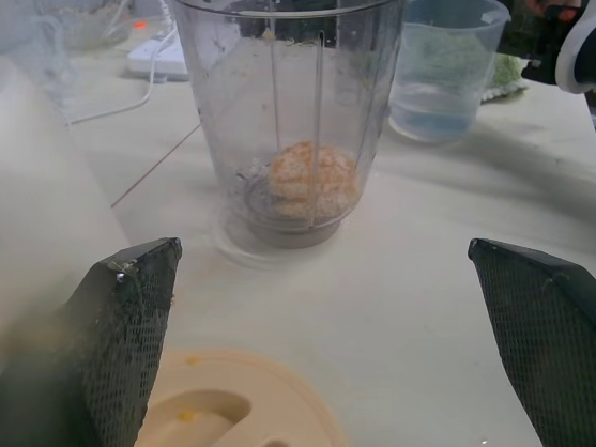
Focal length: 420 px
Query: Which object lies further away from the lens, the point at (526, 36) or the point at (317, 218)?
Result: It's the point at (526, 36).
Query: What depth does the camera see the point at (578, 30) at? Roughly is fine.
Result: Approximately 31cm.
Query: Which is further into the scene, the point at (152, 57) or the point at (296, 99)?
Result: The point at (152, 57) is further away.
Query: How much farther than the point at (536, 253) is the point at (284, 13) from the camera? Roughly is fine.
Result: Just about 9cm.
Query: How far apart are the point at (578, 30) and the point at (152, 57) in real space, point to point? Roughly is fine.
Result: They're about 43cm apart.
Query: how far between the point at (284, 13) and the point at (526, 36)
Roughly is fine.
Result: Straight line: 27cm.
